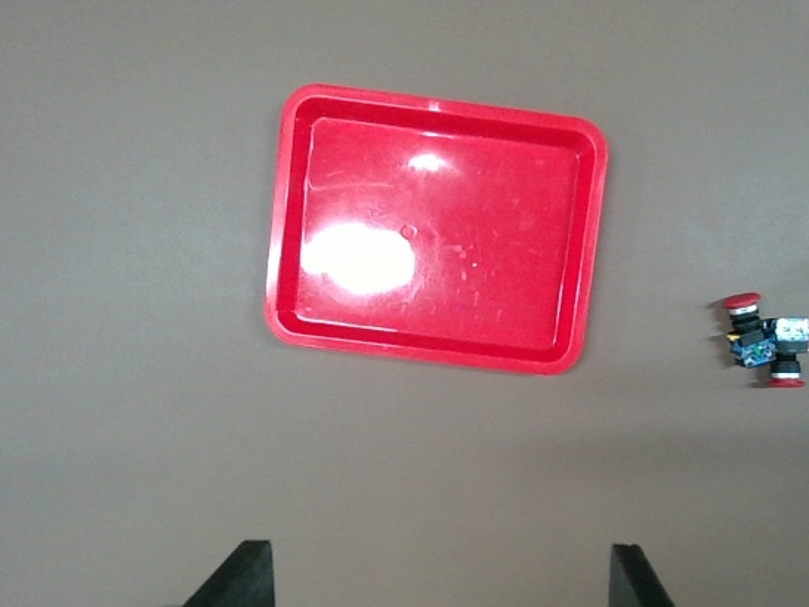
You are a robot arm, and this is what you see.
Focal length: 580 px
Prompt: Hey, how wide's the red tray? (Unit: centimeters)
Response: Approx. 33.1 cm.

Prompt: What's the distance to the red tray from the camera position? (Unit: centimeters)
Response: Approx. 61.3 cm.

